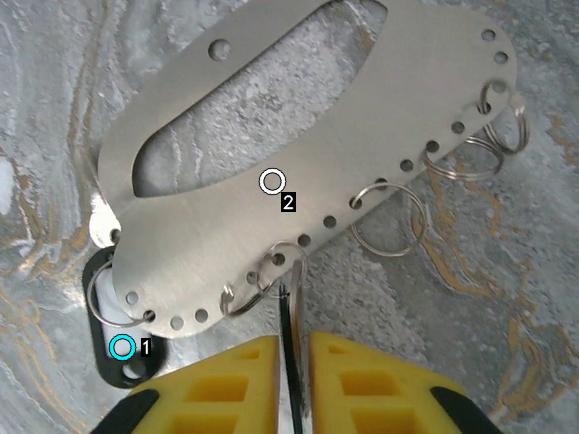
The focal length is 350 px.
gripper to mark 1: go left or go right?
Left.
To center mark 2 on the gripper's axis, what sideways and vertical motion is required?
Left: 0.7 centimeters / up: 3.2 centimeters.
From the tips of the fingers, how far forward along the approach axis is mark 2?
4.5 centimeters.
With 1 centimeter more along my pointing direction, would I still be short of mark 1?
Yep.
